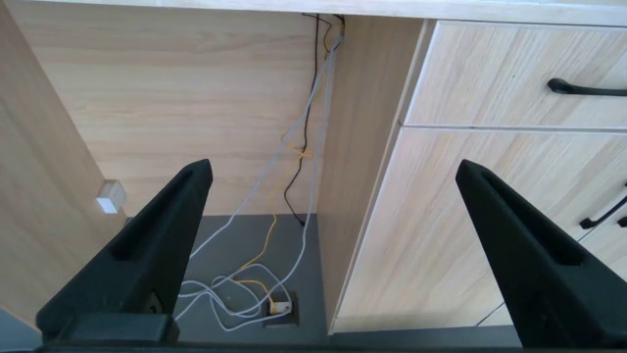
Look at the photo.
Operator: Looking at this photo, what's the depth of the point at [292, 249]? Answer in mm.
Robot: 1182
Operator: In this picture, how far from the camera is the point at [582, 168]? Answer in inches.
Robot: 18.9
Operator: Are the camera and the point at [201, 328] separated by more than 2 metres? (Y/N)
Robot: N
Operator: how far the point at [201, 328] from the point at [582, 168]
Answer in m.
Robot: 1.019
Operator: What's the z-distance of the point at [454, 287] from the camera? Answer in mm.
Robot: 757
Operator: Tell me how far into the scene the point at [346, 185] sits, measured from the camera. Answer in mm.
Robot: 702
